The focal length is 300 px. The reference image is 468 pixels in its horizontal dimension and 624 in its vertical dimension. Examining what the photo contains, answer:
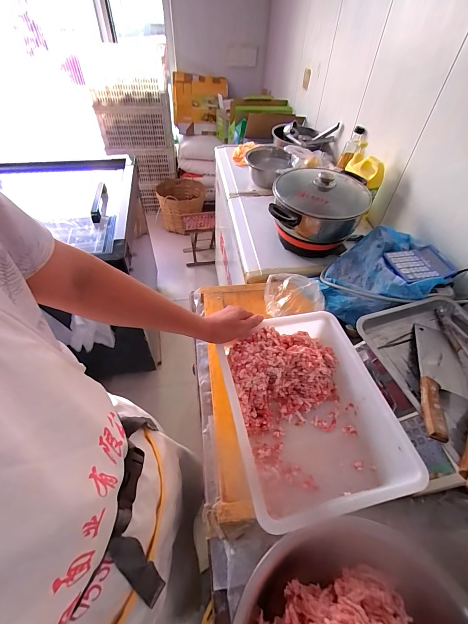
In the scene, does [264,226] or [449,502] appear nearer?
[449,502]

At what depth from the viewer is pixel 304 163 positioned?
1.31 metres

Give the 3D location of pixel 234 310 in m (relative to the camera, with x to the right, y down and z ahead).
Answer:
(0.001, -0.004, 0.618)

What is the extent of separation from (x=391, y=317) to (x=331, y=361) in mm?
197

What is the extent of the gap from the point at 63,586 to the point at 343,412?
21.91 inches

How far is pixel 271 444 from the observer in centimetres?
59.4

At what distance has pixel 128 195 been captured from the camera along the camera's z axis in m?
1.42

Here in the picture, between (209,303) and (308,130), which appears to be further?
(308,130)

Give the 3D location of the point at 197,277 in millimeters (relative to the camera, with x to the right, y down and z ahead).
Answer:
(-277, -263, 2260)

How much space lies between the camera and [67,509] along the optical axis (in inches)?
9.18

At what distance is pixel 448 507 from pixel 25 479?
27.58 inches

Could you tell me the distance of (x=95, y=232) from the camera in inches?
45.32

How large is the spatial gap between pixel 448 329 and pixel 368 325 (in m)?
0.21

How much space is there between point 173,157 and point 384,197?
1678 millimetres

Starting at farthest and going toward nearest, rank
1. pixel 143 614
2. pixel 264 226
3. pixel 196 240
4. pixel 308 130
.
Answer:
pixel 196 240 > pixel 308 130 > pixel 264 226 > pixel 143 614

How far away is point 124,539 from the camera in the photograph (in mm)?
332

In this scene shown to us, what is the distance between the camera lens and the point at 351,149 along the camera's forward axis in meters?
1.23

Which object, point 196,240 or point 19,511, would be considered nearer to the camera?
point 19,511

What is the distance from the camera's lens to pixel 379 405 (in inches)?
22.11

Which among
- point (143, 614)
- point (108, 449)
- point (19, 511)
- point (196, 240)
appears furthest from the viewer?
point (196, 240)

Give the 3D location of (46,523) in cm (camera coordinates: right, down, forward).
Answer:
(-13.3, 15.0, 21.1)

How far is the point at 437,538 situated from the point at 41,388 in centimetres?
68.2

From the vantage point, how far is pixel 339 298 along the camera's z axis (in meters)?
0.82
